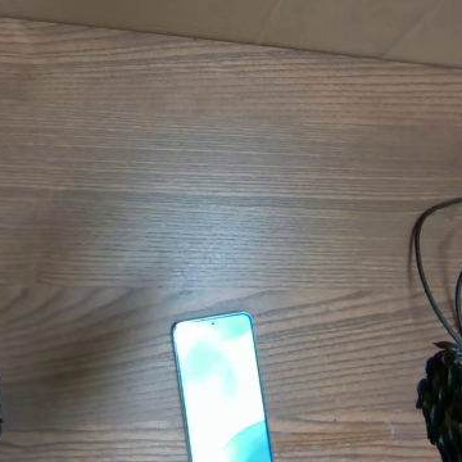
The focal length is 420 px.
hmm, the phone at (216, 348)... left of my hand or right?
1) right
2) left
1
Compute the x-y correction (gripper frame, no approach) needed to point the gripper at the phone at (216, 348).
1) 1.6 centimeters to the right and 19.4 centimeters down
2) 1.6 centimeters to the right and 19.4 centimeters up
1
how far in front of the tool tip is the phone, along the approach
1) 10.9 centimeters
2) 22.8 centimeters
2
